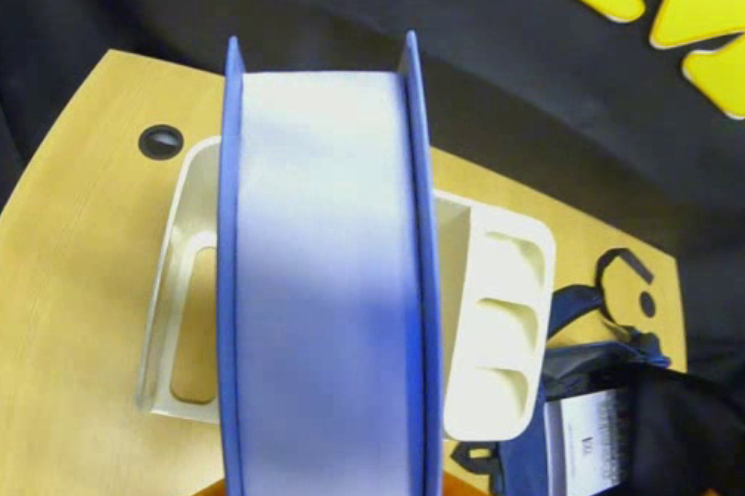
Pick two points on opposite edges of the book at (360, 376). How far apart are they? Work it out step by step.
Actual size ~ 4.4 cm
Edges: (219, 381), (441, 374)
Apparent size = sqrt((441 - 219)**2 + (381 - 374)**2) = 222 px
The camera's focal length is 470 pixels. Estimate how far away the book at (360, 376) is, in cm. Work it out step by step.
Distance from the camera = focal length * actual size / apparent size = 470 * 4.4 / 222 = 9.3 cm
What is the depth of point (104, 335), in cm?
43.0
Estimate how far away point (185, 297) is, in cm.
46.4
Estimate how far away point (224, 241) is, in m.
0.092
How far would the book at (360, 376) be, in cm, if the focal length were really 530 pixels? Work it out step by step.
Distance from the camera = focal length * actual size / apparent size = 530 * 4.4 / 222 = 10.5 cm
